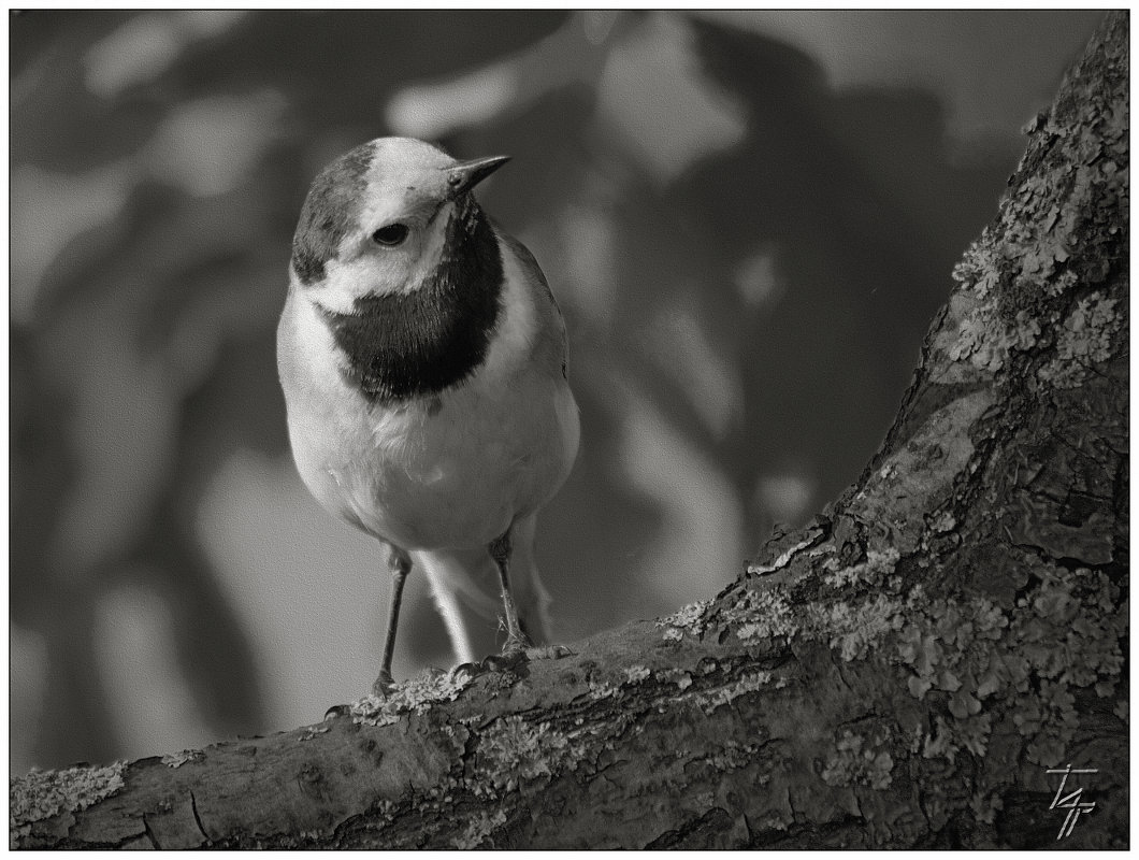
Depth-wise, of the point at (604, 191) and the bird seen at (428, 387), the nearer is the bird seen at (428, 387).
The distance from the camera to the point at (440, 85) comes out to 34.0 centimetres.
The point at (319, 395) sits 30.9 centimetres from the camera.
